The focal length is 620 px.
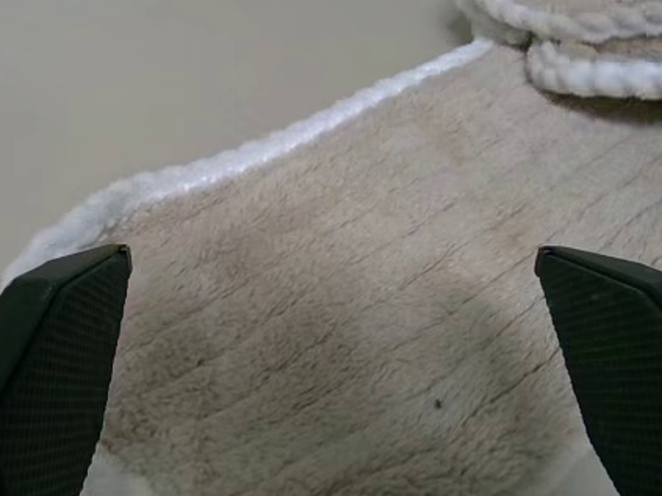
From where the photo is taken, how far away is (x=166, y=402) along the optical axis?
12.9cm

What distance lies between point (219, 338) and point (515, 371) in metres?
0.066

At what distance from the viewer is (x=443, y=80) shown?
0.682ft

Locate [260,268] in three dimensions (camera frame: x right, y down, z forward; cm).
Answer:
(-1.8, 0.5, 15.4)

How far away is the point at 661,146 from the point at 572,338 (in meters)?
0.116

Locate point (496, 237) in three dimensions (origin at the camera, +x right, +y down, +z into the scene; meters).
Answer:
(0.044, -0.003, 0.169)

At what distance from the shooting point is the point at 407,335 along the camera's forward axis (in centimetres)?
14.6

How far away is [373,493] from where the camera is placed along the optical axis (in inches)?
4.69

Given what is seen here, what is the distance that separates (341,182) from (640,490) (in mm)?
113

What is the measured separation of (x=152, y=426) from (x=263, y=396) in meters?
0.024

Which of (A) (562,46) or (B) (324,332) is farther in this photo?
(A) (562,46)

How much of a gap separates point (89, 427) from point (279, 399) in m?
0.055

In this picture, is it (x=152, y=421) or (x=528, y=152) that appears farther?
(x=528, y=152)

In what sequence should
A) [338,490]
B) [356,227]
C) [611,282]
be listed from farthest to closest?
[356,227] > [338,490] > [611,282]

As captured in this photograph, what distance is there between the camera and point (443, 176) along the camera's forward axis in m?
0.181

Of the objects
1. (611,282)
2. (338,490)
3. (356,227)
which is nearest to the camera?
(611,282)

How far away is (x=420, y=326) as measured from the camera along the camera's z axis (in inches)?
5.84

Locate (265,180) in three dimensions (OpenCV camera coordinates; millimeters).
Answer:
(-19, -19, 174)

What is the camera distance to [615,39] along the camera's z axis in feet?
0.672

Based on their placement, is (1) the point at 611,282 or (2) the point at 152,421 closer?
(1) the point at 611,282

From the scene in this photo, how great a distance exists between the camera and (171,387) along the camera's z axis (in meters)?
0.132

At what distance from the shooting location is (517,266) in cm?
16.3

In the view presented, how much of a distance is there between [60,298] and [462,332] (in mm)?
100
